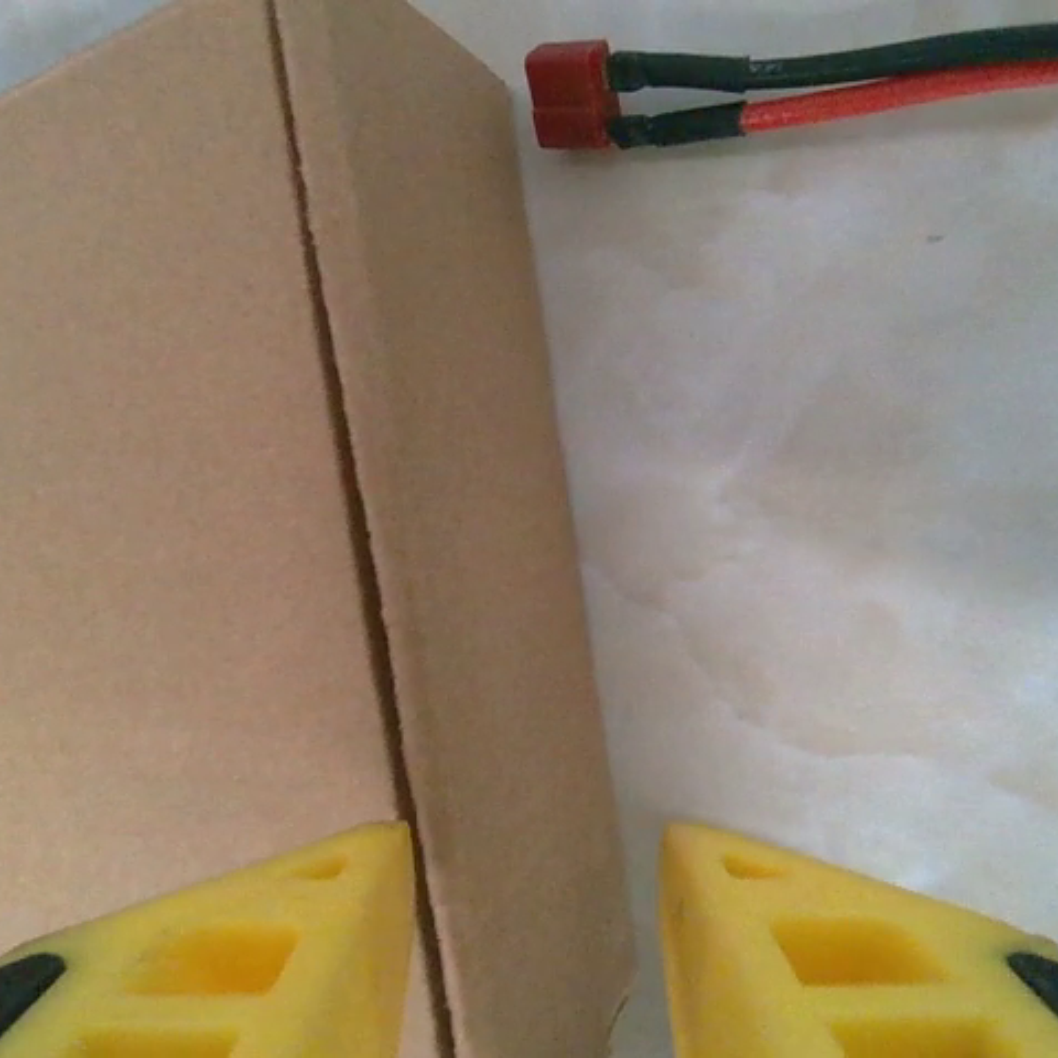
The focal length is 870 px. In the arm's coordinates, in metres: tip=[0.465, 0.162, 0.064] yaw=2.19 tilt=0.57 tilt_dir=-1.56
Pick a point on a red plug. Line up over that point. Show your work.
Red plug: pixel (574, 95)
Going straight down, the gripper lands at: (685, 721)
Offset right in the picture ≈ -0.013 m
Offset up in the picture ≈ 0.093 m
Picture right, in the arm's axes = (cos(yaw), sin(yaw)) = (cos(2.19), sin(2.19)) = (-0.580, 0.814)
Picture up, in the arm's axes = (-sin(yaw), cos(yaw)) = (-0.814, -0.580)
Move = offset right × picture right + offset up × picture up = -0.013 × (-0.580, 0.814) + 0.093 × (-0.814, -0.580) = (-0.068, -0.065) m
New position = tip + move = (0.465, 0.162) + (-0.068, -0.065) = (0.397, 0.097) m
Length of the move = √((-0.068)² + (-0.065)²) = 0.094 m
Lined up already (within 0.02 m)? 0.094 ≥ 0.02, so no
